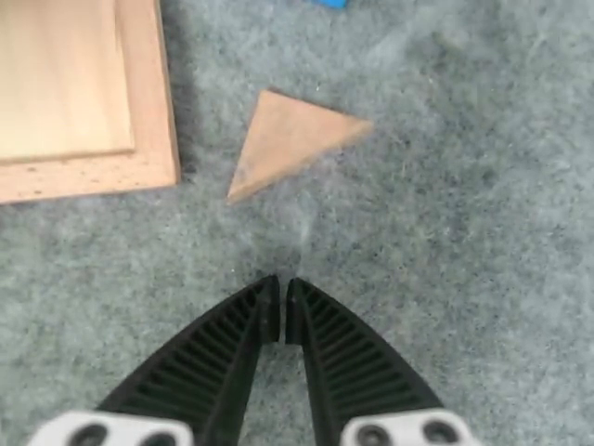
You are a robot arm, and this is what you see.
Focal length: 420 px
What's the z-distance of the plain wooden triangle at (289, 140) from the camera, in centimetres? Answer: Around 12.8cm
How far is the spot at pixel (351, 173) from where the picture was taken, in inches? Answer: Around 5.2in
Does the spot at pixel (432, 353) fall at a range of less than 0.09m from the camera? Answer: No
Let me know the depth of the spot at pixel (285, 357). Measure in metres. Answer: Around 0.132m
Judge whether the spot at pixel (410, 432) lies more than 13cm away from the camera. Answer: No
